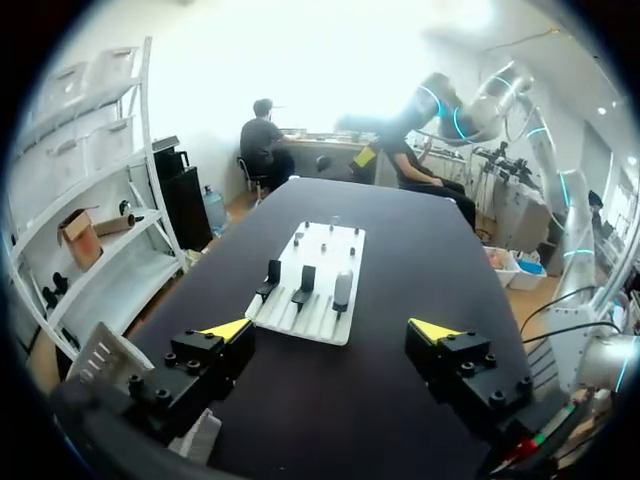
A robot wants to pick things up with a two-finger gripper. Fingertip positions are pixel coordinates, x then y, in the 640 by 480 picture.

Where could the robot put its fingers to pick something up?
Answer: [[256, 276], [292, 281]]

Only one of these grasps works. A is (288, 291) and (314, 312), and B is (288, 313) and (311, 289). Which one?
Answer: A

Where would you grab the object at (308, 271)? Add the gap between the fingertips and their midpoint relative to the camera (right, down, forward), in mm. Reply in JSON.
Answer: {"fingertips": [[298, 277], [308, 312]], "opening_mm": 75, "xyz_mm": [-41, 76, 319]}

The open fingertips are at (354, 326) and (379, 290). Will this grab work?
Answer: No

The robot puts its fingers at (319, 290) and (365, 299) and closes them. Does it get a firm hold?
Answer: Yes

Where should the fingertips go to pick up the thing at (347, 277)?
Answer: [[327, 292], [357, 297]]

